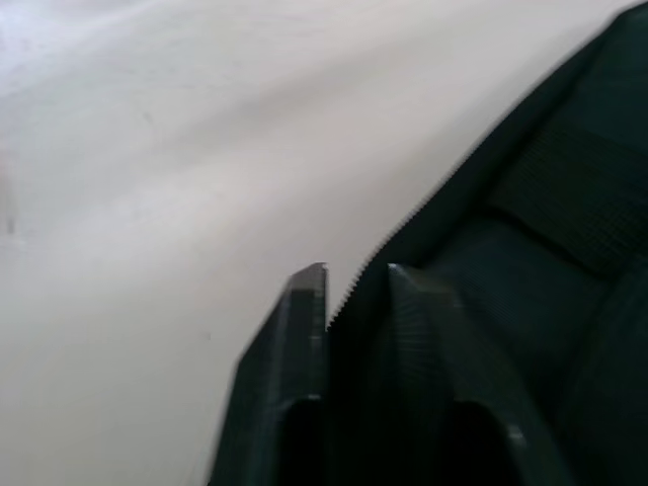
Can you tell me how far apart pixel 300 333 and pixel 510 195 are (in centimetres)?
7.6

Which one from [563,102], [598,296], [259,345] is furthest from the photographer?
[563,102]

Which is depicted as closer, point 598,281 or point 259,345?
point 259,345

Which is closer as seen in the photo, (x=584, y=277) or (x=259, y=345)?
(x=259, y=345)

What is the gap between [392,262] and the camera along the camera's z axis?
0.106m

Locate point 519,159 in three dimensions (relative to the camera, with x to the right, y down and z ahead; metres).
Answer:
(0.057, -0.024, 0.115)

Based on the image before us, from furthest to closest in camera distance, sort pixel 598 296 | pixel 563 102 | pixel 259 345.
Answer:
pixel 563 102 > pixel 598 296 > pixel 259 345

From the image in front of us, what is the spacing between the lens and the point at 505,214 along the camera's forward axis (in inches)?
4.31

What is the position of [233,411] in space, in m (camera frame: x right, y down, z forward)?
(-0.014, 0.026, 0.062)

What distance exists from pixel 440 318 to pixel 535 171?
66 millimetres

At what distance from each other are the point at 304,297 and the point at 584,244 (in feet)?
0.234

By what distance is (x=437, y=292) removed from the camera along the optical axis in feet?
0.250

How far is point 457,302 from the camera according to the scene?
0.074 metres

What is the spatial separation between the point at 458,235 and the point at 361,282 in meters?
0.034

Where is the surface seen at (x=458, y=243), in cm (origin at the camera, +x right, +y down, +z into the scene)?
(3.7, 0.0, 10.8)

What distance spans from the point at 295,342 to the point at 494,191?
7.8cm

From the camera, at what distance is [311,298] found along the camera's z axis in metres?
0.076

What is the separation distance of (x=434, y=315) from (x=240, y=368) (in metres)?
0.035

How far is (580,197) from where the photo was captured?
10.3cm

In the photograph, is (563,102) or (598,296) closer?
(598,296)

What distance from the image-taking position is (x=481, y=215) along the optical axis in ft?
0.371

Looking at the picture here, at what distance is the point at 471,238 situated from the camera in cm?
10.8

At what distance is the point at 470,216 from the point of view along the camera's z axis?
0.370 feet
